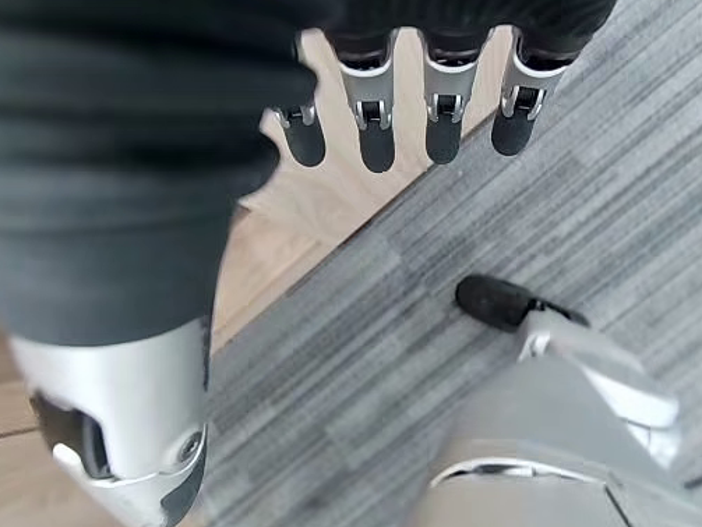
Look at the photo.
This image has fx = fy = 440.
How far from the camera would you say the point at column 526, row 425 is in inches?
9.5 inches, roughly.
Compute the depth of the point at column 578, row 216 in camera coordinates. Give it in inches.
About 23.7 inches from the camera.
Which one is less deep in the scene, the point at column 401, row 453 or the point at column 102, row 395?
The point at column 102, row 395.
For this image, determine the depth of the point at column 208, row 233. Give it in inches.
I'd say 2.6 inches.
